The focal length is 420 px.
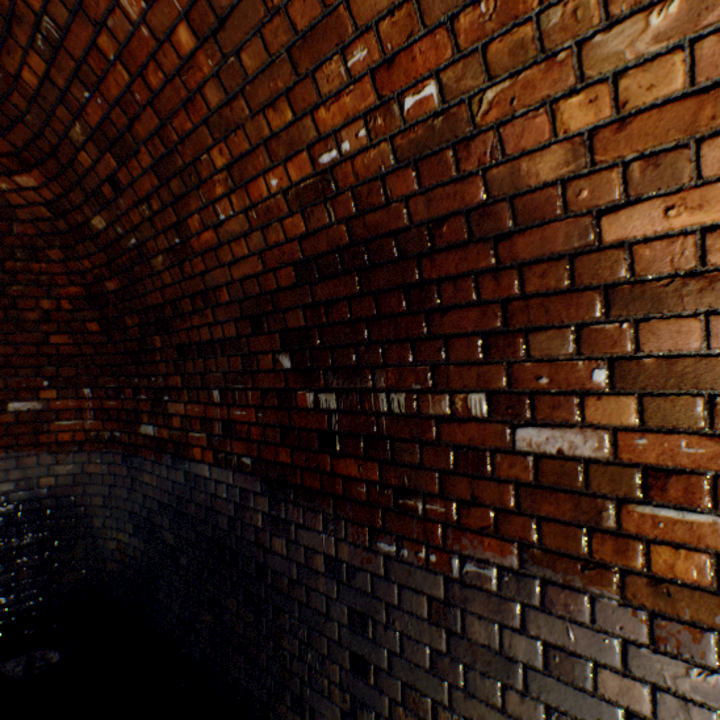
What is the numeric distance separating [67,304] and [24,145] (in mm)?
1261

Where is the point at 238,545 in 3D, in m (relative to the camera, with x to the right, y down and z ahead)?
(-0.68, 1.05, 2.39)

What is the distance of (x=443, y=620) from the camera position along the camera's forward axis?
146 centimetres

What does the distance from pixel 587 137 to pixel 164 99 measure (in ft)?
5.54

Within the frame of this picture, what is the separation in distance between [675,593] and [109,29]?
267 centimetres

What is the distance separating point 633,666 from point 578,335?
87 centimetres

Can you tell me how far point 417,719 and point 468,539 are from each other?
77 centimetres

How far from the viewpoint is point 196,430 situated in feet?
8.83

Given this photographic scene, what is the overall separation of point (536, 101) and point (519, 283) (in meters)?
0.45

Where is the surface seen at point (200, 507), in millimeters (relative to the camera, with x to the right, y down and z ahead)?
(-1012, 943, 2693)

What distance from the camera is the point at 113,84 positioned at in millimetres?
1911

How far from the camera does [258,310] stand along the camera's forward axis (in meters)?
2.08

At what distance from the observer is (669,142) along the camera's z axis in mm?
907

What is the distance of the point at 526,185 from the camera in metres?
1.12

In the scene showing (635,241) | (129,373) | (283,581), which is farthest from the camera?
(129,373)

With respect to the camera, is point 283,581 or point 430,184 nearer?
point 430,184

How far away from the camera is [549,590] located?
1.21 metres

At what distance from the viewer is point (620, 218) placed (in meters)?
1.00

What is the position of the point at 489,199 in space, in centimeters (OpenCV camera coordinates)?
(37, -46, 120)

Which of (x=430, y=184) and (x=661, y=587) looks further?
(x=430, y=184)

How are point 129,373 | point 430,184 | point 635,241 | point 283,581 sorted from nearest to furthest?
point 635,241, point 430,184, point 283,581, point 129,373

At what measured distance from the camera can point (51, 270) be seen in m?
3.31
